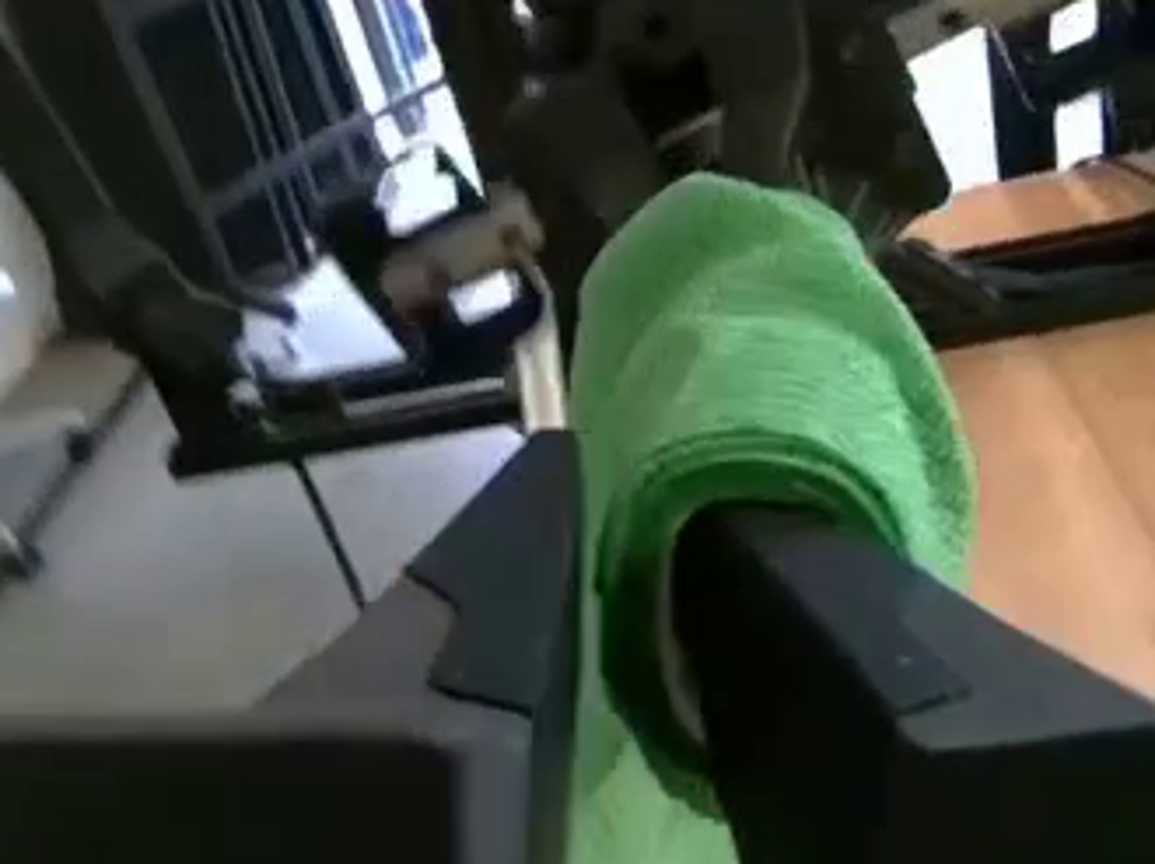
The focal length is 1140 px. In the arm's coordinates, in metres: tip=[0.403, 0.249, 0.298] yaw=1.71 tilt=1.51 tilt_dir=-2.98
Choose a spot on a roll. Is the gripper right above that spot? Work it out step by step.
Roll: at (764, 421)
Where the gripper would land: (632, 479)
Error right in the picture ≈ 0.012 m
Error up in the picture ≈ -0.017 m (measured parallel to the ground, though from here the point appears above the landing spot)
Picture right, in the arm's axes = (cos(yaw), sin(yaw)) = (cos(1.71), sin(1.71)) = (-0.139, 0.990)
Picture up, in the arm's axes = (-sin(yaw), cos(yaw)) = (-0.990, -0.139)
Move = error right · picture right + error up · picture up = 0.012 · (-0.139, 0.990) + (-0.017) · (-0.990, -0.139) = (0.015, 0.014) m
New position = tip + move = (0.403, 0.249) + (0.015, 0.014) = (0.418, 0.263) m
Length of the move = √(0.015² + 0.014²) = 0.021 m
Lined up (within 0.02 m)? 0.021 ≥ 0.02, so no
